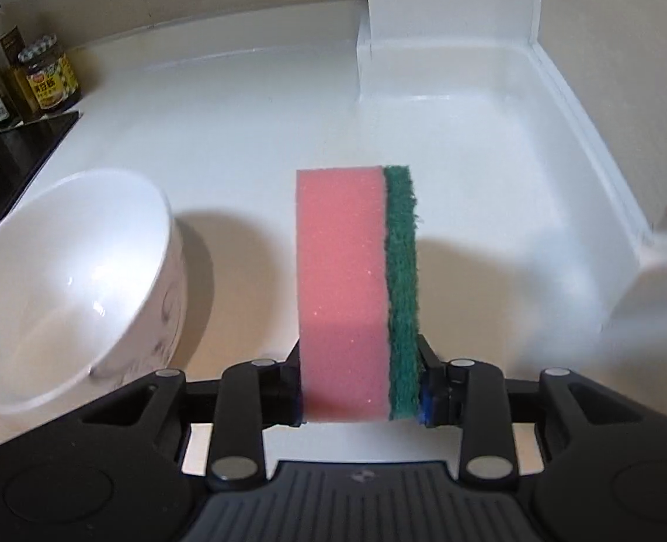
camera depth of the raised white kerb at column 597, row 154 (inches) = 8.4
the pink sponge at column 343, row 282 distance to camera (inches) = 4.1
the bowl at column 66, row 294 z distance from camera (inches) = 10.2
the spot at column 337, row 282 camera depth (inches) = 4.1
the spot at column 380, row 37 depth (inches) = 12.8
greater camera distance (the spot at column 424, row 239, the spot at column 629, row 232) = spot at column 424, row 239
